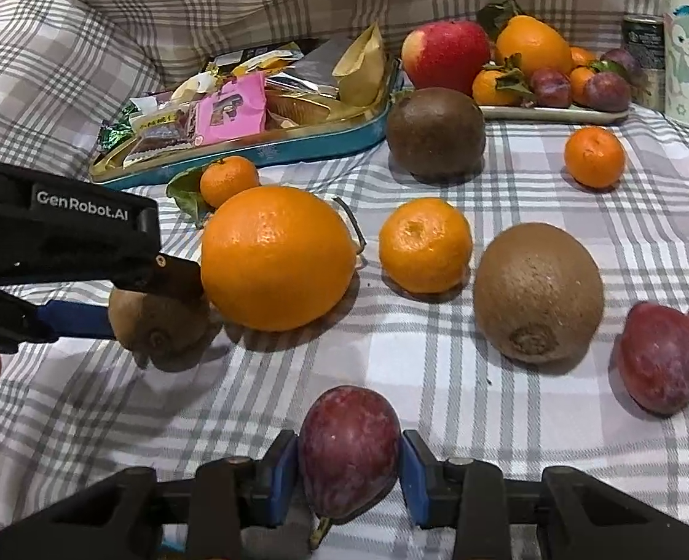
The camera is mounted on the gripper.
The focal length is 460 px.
1. Please tell me the depth of the leafy mandarin at (228, 179) as seen from the camera. Report lengths in inches. Tell me briefly.
That's 12.4 inches.
2. Please tell me the depth of the red apple at (446, 56) as seen from the camera. Report lengths in inches. Tell me briefly.
That's 13.3 inches.
3. Please tell me the depth of the dark round fruit at (433, 133) as seen from the camera. Report lengths in inches. Tell me briefly.
That's 10.5 inches.
